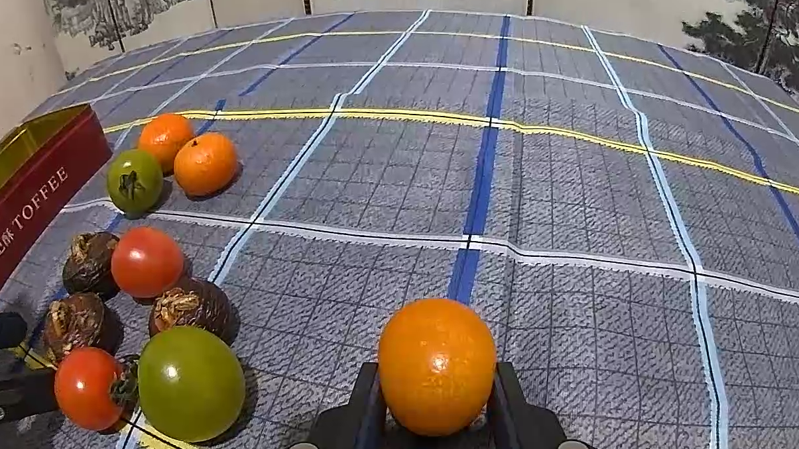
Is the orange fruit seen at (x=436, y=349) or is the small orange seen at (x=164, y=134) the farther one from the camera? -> the small orange
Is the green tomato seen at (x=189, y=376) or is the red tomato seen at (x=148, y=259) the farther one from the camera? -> the red tomato
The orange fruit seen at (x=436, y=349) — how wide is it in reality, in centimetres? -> 3.0 cm
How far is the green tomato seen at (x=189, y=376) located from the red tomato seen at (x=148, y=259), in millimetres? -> 72 mm
